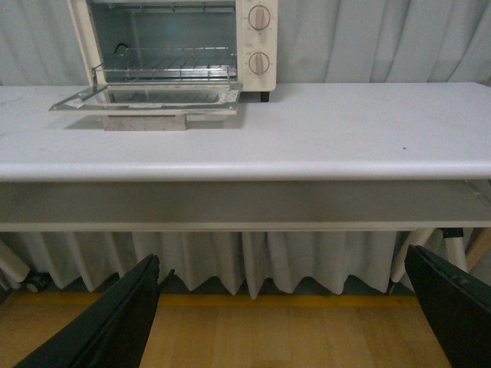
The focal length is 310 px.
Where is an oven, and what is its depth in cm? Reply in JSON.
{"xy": [166, 63], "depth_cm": 68.3}
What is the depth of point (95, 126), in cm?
48.5
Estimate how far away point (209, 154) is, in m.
0.403
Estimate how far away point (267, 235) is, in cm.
90.2
